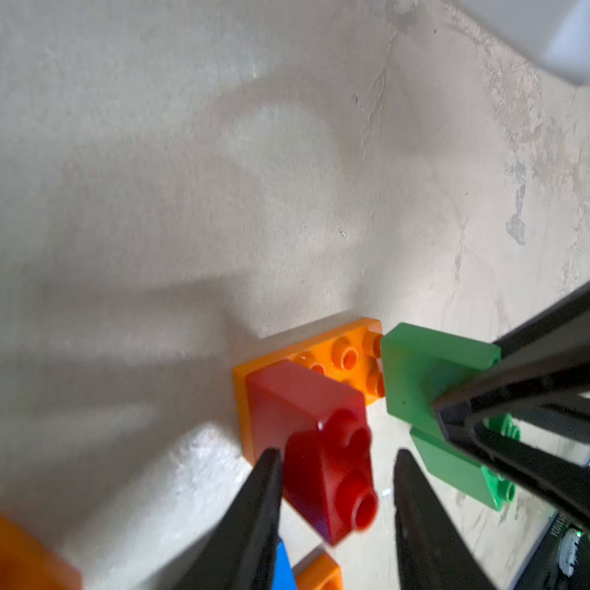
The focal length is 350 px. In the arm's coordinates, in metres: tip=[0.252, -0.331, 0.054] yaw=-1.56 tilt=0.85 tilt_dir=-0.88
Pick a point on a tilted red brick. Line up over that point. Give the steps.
Tilted red brick: at (307, 400)
Spot straight below the gripper: (340, 467)
Offset right in the image ≈ -0.011 m
Offset up in the image ≈ 0.019 m
Image right, in the arm's axes = (cos(yaw), sin(yaw)) = (cos(-1.56), sin(-1.56)) = (0.011, -1.000)
Image up, in the arm's axes = (-sin(yaw), cos(yaw)) = (1.000, 0.011)
Move = offset right × image right + offset up × image up = -0.011 × (0.011, -1.000) + 0.019 × (1.000, 0.011) = (0.019, 0.011) m
New position = tip + move = (0.252, -0.331) + (0.019, 0.011) = (0.271, -0.320) m
Distance to move = √(0.019² + 0.011²) = 0.022 m
Already lined up (within 0.02 m)? 0.022 ≥ 0.02, so no
